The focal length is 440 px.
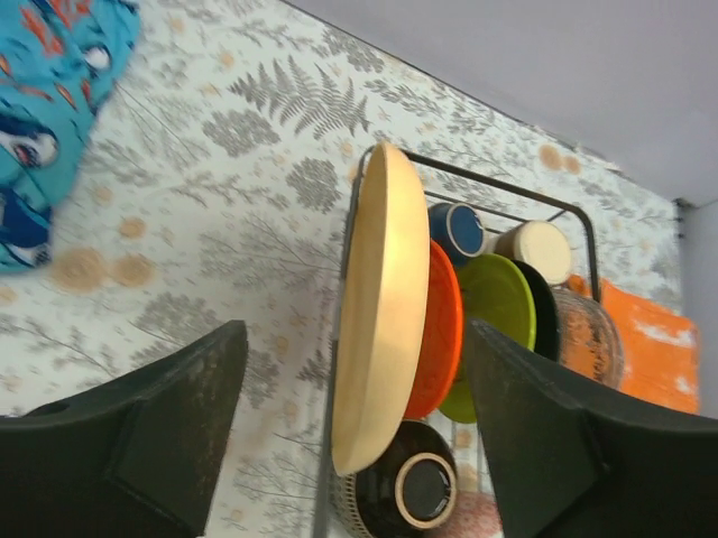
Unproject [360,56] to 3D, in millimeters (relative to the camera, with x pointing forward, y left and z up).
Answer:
(530, -1, 263)

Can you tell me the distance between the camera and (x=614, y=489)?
6.3 centimetres

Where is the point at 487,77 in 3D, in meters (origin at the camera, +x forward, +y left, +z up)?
(0.577, -0.169, 0.259)

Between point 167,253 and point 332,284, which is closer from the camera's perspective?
point 167,253

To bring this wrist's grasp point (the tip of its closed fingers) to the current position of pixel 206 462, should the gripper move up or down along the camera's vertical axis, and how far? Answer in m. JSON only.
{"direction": "down", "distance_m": 0.029}

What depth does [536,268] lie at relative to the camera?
40.2 cm

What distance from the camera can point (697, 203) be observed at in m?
0.707

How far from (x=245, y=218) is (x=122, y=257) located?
0.367ft

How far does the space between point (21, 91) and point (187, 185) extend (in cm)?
13.6

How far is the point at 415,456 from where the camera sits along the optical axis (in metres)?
0.339

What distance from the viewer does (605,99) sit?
573 mm

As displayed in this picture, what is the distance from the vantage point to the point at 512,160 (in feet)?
1.904

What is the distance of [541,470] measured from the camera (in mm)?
87

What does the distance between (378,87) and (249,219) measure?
0.237 meters

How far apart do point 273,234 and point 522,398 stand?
14.19 inches

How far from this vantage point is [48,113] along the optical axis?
13.04 inches

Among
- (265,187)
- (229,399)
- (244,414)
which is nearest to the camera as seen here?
(229,399)

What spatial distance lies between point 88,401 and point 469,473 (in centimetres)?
43.4

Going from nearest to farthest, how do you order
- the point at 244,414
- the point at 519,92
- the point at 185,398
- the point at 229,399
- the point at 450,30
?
the point at 185,398
the point at 229,399
the point at 244,414
the point at 450,30
the point at 519,92

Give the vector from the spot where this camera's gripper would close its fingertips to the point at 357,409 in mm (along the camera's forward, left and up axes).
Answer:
(44, 0, -41)

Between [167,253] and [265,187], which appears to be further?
[265,187]

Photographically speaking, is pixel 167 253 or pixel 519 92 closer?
pixel 167 253

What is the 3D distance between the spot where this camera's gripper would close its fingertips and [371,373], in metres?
0.039

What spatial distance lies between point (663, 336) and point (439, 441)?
0.356m

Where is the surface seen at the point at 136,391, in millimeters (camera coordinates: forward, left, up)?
(86, 44, -23)

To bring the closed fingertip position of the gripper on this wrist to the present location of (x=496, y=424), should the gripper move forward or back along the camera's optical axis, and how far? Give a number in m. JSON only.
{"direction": "back", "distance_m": 0.035}

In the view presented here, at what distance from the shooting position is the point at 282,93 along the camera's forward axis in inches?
18.71
